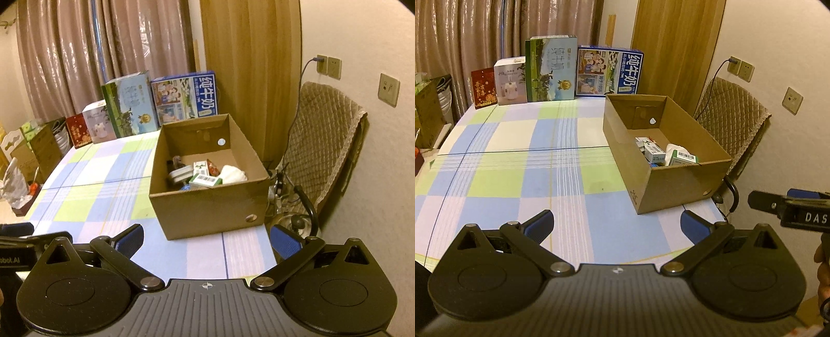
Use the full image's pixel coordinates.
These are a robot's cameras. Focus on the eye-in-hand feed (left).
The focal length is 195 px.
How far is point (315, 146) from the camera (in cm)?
75.8
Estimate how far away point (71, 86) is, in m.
1.355
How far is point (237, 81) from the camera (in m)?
0.852
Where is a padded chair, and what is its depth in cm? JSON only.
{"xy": [324, 145], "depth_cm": 69.2}
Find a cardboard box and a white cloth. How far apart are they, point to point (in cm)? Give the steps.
Cardboard box: at (207, 207), depth ≈ 34.8 cm
White cloth: at (233, 173), depth ≈ 47.5 cm
Difference in the image plane ≈ 8.9 cm
Depth difference = 47.5 - 34.8 = 12.7 cm
Total distance = √(difference in the image plane² + depth difference²) = √(8.9² + 12.7²) = 15.5 cm
